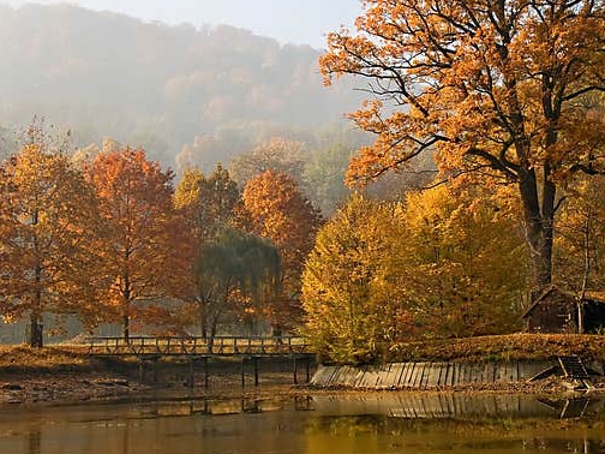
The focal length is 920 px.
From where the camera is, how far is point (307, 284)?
127 feet

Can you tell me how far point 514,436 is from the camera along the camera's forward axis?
1625 cm

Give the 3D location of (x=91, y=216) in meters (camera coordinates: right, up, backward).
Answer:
(-11.87, 0.60, -53.34)

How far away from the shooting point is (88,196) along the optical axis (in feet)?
177

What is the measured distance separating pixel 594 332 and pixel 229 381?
79.4 feet

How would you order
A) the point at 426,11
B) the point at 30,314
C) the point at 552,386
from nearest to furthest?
the point at 552,386 → the point at 426,11 → the point at 30,314

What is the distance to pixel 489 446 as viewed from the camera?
15066 mm

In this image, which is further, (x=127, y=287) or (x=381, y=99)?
(x=127, y=287)

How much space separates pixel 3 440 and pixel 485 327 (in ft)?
66.1

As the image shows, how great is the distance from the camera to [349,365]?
119 ft

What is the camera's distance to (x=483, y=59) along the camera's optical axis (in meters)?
32.9

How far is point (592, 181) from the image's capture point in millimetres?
48957

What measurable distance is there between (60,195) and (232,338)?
13.5m

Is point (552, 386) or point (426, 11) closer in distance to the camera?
point (552, 386)

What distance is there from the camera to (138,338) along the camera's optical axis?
54197 millimetres

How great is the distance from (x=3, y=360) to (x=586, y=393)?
92.0 ft

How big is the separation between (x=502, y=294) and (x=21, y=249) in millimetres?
26369

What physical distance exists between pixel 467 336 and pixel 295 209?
121ft

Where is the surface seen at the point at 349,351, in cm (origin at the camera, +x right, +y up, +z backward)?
(185, -480, -3587)

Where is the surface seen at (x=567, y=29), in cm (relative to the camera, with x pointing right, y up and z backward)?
(900, 672, -3057)

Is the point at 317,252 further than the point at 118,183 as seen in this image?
No

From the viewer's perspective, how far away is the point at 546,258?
33.4m

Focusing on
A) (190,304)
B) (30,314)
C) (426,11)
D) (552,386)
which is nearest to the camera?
(552,386)
